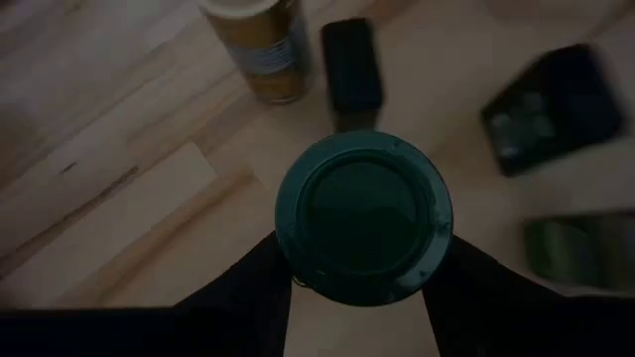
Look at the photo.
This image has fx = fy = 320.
where is the green-lidded jar relative to the camera? answer as x, y, z in metres, using x forward, y right, z up. Answer: 0.080, 0.011, -0.009
Where would the lid be in the camera's coordinate system (x forward, y right, z up)? Give x, y, z in metres. Answer: 0.080, -0.006, -0.022
